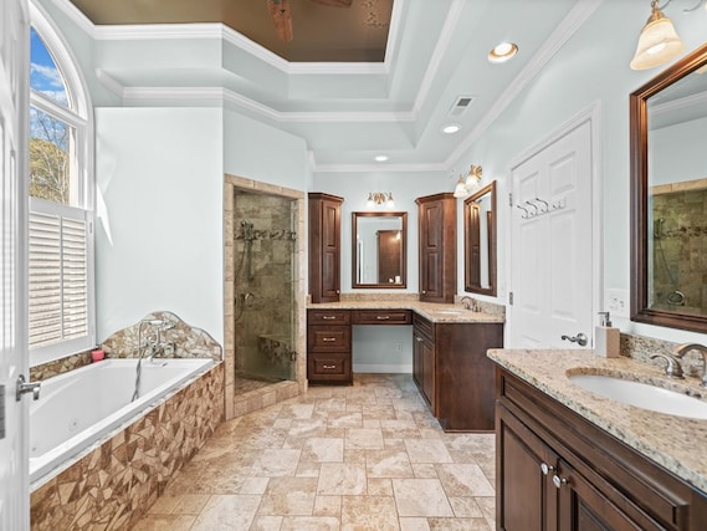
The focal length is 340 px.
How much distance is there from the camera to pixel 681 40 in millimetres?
1247

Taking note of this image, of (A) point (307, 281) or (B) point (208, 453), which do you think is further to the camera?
(A) point (307, 281)

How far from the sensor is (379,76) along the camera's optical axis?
10.1 feet

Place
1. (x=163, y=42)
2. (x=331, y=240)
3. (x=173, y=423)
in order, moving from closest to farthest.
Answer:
(x=173, y=423), (x=163, y=42), (x=331, y=240)

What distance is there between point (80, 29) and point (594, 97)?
357 cm

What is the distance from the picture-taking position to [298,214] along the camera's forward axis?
11.5 feet

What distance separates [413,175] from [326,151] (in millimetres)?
1180

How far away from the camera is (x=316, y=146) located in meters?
3.75

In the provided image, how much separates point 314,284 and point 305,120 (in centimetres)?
177

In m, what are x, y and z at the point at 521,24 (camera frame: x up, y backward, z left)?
(1.32, -1.86, -0.92)

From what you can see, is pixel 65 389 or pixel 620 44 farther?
pixel 65 389

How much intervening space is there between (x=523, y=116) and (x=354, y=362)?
10.5 ft

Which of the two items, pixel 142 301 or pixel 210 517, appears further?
pixel 142 301

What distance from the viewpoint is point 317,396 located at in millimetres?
3443

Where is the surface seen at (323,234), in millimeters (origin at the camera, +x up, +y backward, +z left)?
(365, -3986, 351)

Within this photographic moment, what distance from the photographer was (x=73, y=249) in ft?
8.46

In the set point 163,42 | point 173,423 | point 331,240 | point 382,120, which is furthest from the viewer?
point 331,240

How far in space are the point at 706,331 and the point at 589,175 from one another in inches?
35.1

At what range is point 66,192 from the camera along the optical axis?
8.51 ft

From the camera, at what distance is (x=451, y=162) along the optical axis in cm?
405

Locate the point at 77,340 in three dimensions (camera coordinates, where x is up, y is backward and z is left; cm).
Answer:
(-57, -261, 212)

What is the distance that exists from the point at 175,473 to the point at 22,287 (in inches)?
64.3

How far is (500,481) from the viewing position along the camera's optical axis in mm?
1502
